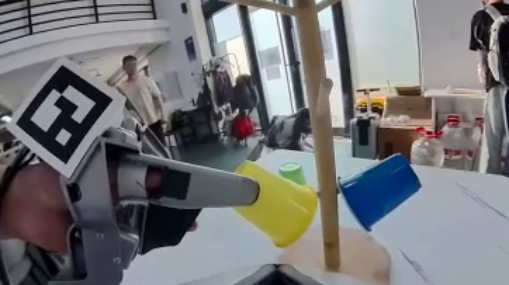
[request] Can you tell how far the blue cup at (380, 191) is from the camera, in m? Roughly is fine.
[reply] About 0.21 metres
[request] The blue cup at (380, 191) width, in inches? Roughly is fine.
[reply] About 2 inches
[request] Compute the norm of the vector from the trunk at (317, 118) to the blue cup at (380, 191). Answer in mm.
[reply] About 100 millimetres
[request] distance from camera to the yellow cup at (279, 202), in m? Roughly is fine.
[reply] About 0.19 metres
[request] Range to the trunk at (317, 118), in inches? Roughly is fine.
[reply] About 8 inches
